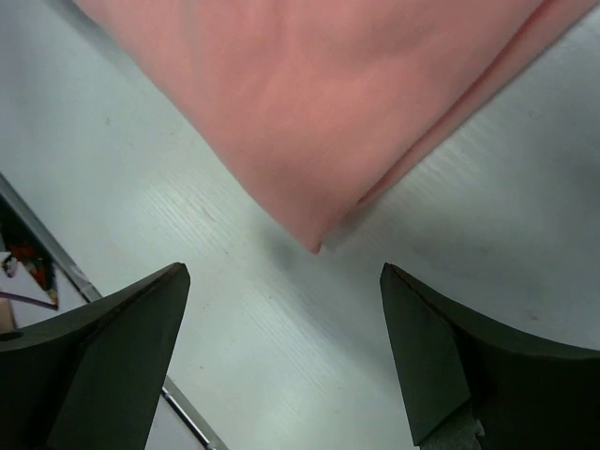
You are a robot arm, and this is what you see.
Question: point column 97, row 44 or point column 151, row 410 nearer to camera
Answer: Point column 151, row 410.

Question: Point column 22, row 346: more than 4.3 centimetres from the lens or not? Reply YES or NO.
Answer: YES.

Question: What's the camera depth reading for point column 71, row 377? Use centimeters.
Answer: ~7.3 centimetres.

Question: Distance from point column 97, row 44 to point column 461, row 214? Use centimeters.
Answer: ~22.7 centimetres.

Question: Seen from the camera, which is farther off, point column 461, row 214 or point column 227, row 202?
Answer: Point column 227, row 202.

